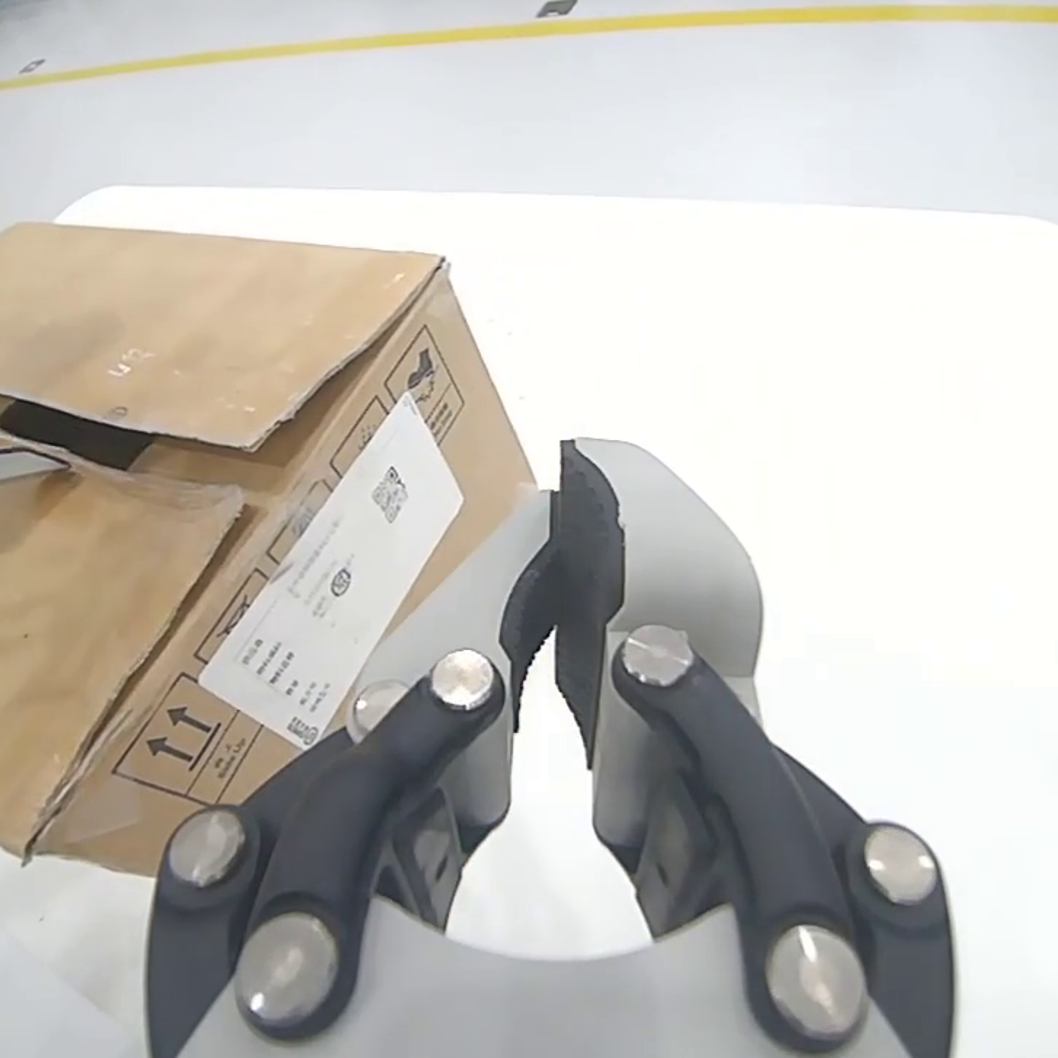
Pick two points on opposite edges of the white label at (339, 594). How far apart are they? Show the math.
Physical size ≈ 12.6 cm
Edges: (251, 717), (440, 454)
Apparent size = sqrt((440 - 251)^2 + (717 - 454)^2) = 324 px
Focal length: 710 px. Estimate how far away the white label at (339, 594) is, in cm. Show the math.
Distance from the camera = focal length * physical size / apparent size = 710 * 12.6 / 324 = 27.6 cm
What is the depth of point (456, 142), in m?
1.890
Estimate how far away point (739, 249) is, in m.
0.492
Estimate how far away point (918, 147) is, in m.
1.505
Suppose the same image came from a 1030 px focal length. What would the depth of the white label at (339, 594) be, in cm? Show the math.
Distance from the camera = focal length * physical size / apparent size = 1030 * 12.6 / 324 = 40.1 cm
